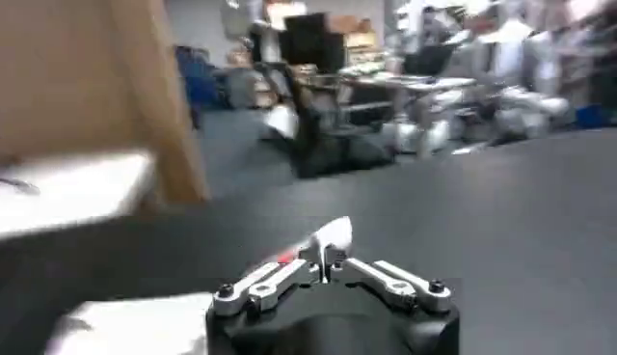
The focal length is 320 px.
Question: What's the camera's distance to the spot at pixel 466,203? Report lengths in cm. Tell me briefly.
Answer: The distance from the camera to the spot at pixel 466,203 is 51.3 centimeters.

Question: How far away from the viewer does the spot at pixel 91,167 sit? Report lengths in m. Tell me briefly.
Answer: The estimated depth of the spot at pixel 91,167 from the camera is 1.086 meters.

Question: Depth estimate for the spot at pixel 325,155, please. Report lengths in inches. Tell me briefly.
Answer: From where the picture was taken, the spot at pixel 325,155 is about 71.0 inches away.

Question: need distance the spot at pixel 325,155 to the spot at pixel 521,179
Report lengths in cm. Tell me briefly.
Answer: The spot at pixel 325,155 and the spot at pixel 521,179 are 128.6 centimeters apart.

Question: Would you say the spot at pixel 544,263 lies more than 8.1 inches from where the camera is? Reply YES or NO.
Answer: YES

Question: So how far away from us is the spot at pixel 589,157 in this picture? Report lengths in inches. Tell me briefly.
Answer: From where the picture was taken, the spot at pixel 589,157 is about 23.1 inches away.

